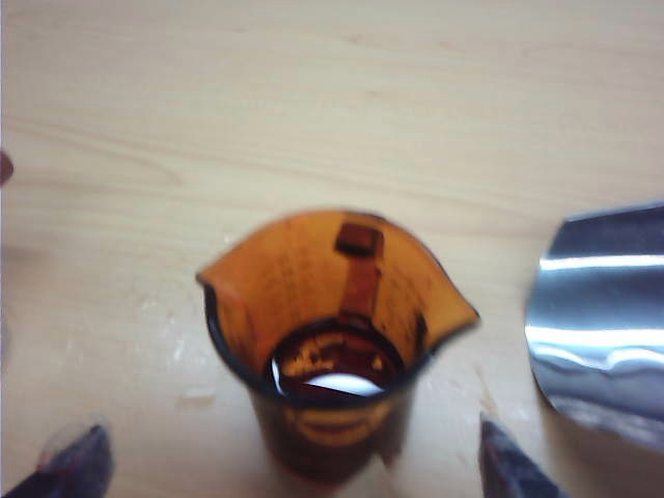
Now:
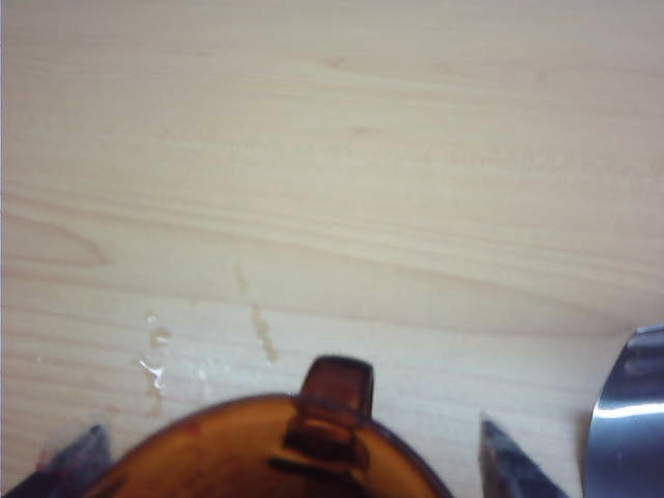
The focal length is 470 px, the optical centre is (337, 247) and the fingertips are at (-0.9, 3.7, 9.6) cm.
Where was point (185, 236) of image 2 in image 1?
[239, 167]
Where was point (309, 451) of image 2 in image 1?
[350, 250]
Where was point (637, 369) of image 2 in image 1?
[568, 236]
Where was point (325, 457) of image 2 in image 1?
[359, 253]
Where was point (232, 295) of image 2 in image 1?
[279, 206]
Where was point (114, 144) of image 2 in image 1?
[175, 100]
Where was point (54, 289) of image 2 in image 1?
[145, 201]
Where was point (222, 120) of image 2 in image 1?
[262, 84]
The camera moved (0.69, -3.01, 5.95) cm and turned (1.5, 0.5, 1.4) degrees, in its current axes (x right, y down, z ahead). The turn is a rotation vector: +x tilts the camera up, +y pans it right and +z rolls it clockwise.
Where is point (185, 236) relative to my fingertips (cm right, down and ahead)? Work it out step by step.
In image 1: (239, 167)
Lens distortion: small
With the camera's turn undone = (239, 167) rotated by (-1.5, -0.5, -1.4) degrees = (233, 182)
Parallax in y = 182 - 236 = -54 px
Pixels from centre = 182 - 247 = -65 px
Depth = (focal length * move down - pixels from centre * move ahead) / parallax = (470 * (-3.01) - (-65) * 5.95) / (-54) = (-1414.7 - (-386.75)) / (-54) = -1027.95 / (-54) = 19.0 cm
Right of the camera = (x - centre x) * depth / focal length = (185 - 337) * 19.0 / 470 = -6.1 cm
Down from the camera = (y - centre y) * depth / focal length = (236 - 247) * 19.0 / 470 = -0.4 cm
Offset = (right, down, depth) - fingertips = (-6.1, -0.4, 19.0) - (-0.9, 3.7, 9.6) = (-5.2, -4.1, 9.4) cm
Would closing now pinch that exact spot? no
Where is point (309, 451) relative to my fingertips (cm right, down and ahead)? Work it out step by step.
In image 1: (350, 250)
Lens distortion: small
With the camera's turn undone = (350, 250) rotated by (-1.5, -0.5, -1.4) degrees = (346, 262)
Parallax in y = 262 - 451 = -189 px
Pixels from centre = 262 - 247 = 15 px
Depth = (focal length * move down - pixels from centre * move ahead) / parallax = (470 * (-3.01) - 15 * 5.95) / (-189) = (-1414.7 - 89.25) / (-189) = -1503.95 / (-189) = 8.0 cm
Right of the camera = (x - centre x) * depth / focal length = (309 - 337) * 8.0 / 470 = -0.5 cm
Down from the camera = (y - centre y) * depth / focal length = (451 - 247) * 8.0 / 470 = 3.5 cm
Offset = (right, down, depth) - fingertips = (-0.5, 3.5, 8.0) - (-0.9, 3.7, 9.6) = (0.4, -0.2, -1.6) cm
Would closing now pinch that exact spot? maybe
